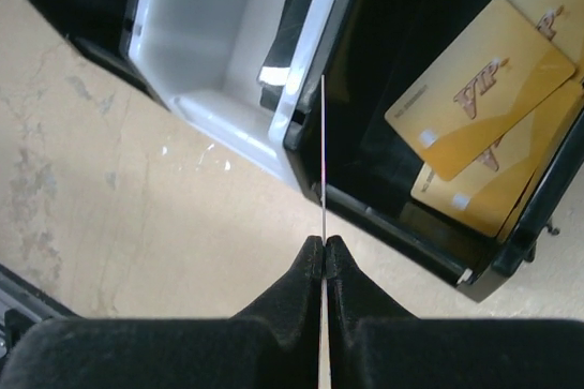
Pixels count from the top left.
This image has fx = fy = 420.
With the gripper opened to 8.9 centimetres, will the card at [499, 68] fit between the fingers? Return a boolean. Answer: True
